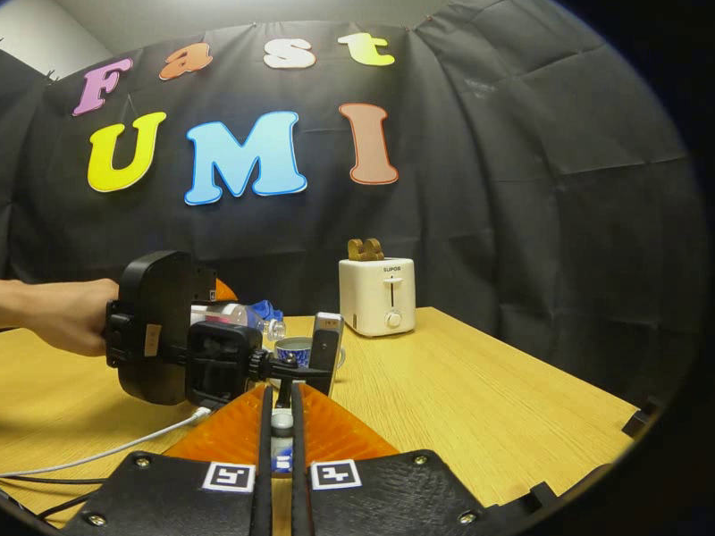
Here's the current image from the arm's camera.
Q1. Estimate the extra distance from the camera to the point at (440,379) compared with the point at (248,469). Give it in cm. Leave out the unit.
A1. 29.5

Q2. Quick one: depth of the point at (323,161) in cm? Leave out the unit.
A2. 76.0

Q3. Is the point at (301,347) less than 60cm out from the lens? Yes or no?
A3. yes

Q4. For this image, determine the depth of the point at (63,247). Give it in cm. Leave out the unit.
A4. 54.5

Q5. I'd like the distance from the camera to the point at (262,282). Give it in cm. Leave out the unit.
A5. 74.1

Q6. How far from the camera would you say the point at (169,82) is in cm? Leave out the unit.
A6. 64.5

